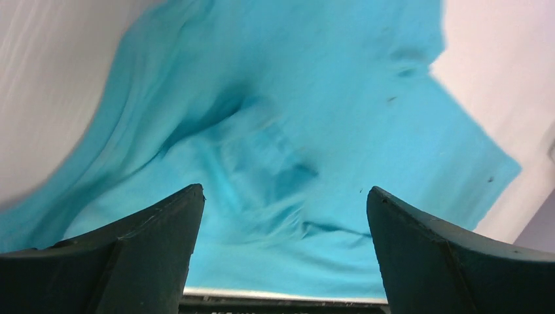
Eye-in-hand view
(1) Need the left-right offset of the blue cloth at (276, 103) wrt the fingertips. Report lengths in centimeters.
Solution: left 0.5cm
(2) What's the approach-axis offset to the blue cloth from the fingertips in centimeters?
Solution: around 11.7cm
